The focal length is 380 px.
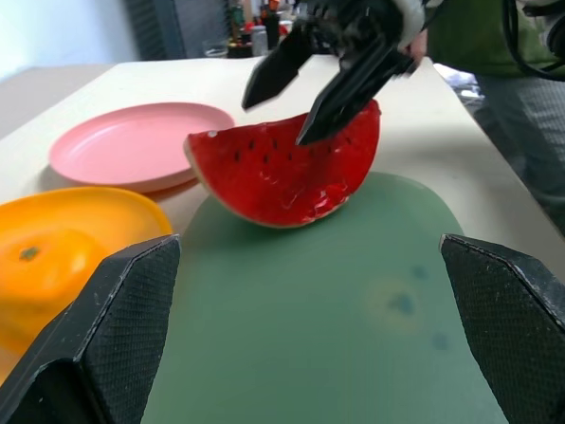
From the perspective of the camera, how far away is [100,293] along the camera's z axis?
2.59 inches

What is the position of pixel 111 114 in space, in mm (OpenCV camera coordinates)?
(-225, -129, 487)

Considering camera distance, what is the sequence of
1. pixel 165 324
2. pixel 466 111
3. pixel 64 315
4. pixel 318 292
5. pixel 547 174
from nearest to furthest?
pixel 64 315
pixel 165 324
pixel 318 292
pixel 466 111
pixel 547 174

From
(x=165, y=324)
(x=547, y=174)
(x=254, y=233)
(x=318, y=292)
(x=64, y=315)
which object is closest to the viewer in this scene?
(x=64, y=315)

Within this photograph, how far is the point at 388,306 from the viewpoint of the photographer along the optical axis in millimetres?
222

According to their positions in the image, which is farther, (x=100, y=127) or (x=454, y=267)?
(x=100, y=127)

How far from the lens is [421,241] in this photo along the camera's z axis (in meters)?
0.269

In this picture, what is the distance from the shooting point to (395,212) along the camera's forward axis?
0.297m

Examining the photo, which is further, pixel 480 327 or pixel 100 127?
pixel 100 127

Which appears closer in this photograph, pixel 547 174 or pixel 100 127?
pixel 100 127

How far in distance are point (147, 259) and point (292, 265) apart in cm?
18.0

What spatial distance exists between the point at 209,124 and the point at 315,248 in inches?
10.14

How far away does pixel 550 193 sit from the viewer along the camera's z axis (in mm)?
670

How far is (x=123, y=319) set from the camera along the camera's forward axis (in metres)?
0.067

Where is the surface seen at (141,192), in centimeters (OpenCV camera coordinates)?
(-13.0, -1.8, 34.3)

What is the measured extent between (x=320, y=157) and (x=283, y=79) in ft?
0.222

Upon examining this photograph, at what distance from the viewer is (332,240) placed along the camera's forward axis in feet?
0.895

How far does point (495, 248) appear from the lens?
0.081m

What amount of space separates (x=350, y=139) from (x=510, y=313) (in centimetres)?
22.1

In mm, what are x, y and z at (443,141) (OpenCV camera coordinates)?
(171, -75, 399)

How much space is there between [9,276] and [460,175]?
0.347m

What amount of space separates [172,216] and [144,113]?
9.65 inches

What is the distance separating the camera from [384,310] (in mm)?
220
